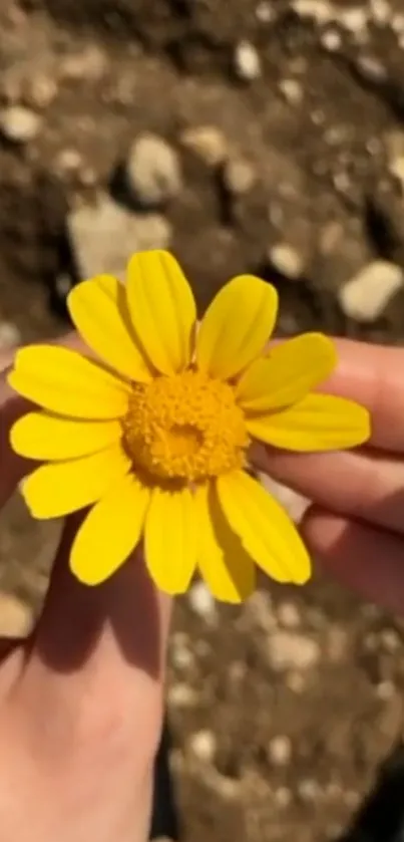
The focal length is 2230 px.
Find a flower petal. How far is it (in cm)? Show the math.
Pixel: (161, 309)
Opposite edges: (148, 252), (174, 372)
Apparent size = √((174 - 148)² + (372 - 252)²) = 123 px
Actual size ≈ 1.8 cm
Distance = focal length · actual size / apparent size = 2230 · 1.8 / 123 = 32.6 cm
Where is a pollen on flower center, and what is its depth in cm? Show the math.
Pixel: (185, 428)
Opposite edges: (125, 417), (248, 439)
Apparent size = √((248 - 125)² + (439 - 417)²) = 125 px
Actual size ≈ 1.8 cm
Distance = focal length · actual size / apparent size = 2230 · 1.8 / 125 = 32.1 cm
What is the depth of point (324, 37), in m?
0.447
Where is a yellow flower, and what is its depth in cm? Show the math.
Pixel: (174, 429)
Opposite edges: (105, 275), (244, 597)
Apparent size = √((244 - 105)² + (597 - 275)²) = 351 px
Actual size ≈ 5.1 cm
Distance = focal length · actual size / apparent size = 2230 · 5.1 / 351 = 32.4 cm
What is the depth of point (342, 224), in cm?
44.3
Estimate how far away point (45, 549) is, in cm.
43.3
